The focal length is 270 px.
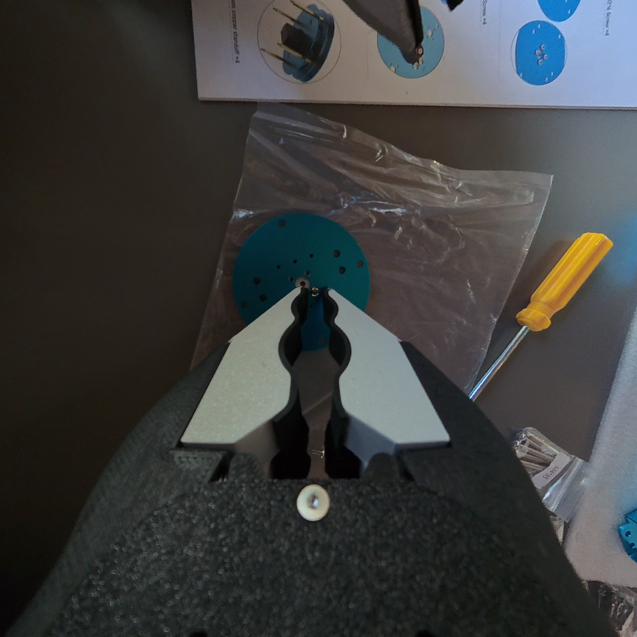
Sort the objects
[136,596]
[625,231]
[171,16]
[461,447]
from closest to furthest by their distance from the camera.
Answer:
[136,596] → [461,447] → [171,16] → [625,231]

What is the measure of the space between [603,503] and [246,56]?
37.0 cm

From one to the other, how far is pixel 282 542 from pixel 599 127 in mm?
274

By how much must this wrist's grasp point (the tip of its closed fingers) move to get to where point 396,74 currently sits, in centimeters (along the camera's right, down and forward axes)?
(4.7, -12.8, 0.4)

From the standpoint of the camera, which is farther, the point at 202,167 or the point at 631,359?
the point at 631,359

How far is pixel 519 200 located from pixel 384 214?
8.8 cm

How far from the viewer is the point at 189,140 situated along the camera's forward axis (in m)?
0.15

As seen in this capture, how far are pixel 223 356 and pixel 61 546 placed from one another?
19.2 cm

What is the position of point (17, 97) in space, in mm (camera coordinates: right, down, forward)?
(-159, -117, 141)

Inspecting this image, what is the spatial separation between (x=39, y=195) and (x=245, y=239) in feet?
0.37

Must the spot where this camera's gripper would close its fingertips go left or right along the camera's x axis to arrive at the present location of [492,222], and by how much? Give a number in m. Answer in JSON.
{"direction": "right", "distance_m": 0.111}

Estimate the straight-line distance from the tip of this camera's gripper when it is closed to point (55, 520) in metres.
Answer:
0.21

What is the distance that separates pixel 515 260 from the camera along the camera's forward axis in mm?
173

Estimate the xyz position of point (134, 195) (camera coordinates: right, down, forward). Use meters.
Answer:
(-0.104, -0.069, 0.150)

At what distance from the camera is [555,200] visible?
17.2 centimetres

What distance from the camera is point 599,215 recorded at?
175 millimetres

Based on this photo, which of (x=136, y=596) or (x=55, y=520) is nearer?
(x=136, y=596)

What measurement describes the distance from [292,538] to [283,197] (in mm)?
157

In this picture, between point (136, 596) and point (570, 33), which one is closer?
point (136, 596)

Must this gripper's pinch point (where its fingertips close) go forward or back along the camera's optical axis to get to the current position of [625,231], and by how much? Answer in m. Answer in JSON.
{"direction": "forward", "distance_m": 0.025}

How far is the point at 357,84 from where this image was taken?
0.509 feet

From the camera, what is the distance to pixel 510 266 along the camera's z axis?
173 mm

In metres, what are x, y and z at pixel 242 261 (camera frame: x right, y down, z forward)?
(-0.044, -0.032, 0.153)

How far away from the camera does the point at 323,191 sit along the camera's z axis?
159 mm

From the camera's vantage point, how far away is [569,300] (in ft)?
0.58

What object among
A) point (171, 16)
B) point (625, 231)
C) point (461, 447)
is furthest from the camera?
point (625, 231)

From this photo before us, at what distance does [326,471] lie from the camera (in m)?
0.17
